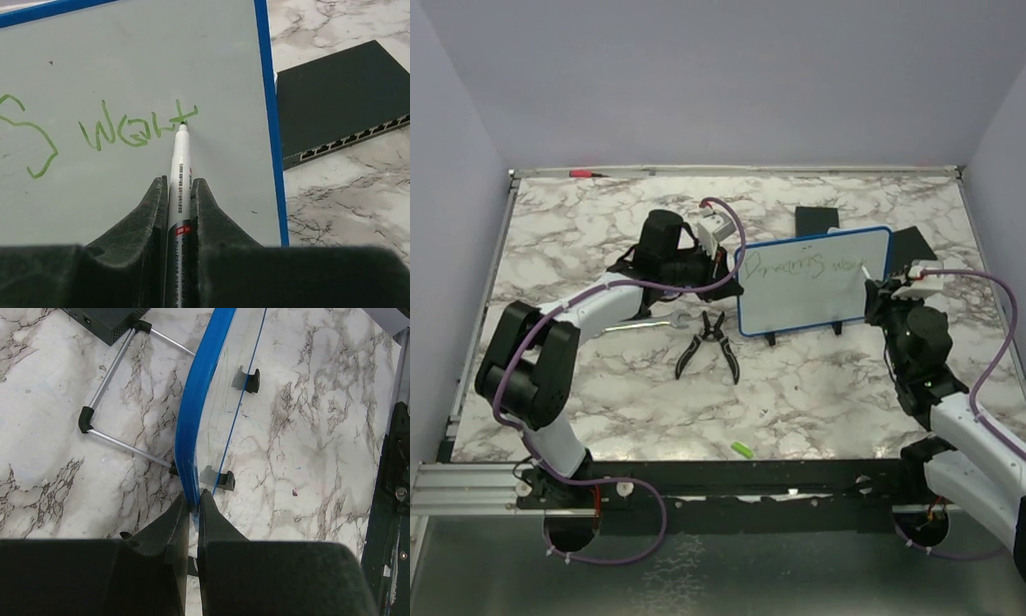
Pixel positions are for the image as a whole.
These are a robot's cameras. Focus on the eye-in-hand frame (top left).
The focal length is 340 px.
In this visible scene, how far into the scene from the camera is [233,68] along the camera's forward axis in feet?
0.595

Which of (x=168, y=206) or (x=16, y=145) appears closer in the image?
(x=168, y=206)

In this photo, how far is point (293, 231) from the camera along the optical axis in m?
0.295

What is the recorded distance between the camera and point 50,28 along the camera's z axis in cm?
16.4

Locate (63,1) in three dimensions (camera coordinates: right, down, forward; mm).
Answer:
(-68, -73, 160)

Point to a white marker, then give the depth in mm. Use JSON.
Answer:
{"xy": [177, 162], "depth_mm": 155}

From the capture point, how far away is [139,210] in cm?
10.8

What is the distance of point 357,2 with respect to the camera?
1.467 ft

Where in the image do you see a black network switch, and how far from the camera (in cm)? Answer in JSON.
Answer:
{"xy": [352, 99], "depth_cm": 33.2}

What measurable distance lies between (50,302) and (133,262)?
1.17 inches

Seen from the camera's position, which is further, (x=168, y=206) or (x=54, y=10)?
(x=54, y=10)

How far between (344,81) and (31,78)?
290 millimetres

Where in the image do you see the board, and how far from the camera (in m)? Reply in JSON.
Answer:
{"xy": [91, 44], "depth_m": 0.170}

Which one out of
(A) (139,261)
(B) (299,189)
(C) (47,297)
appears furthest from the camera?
(B) (299,189)

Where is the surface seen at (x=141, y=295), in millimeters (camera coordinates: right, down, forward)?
(-12, 27, 67)

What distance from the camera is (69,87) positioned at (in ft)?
0.587

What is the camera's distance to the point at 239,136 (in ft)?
0.651

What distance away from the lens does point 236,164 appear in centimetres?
20.6

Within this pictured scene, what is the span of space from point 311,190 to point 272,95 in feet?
0.493

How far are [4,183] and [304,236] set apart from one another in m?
0.229
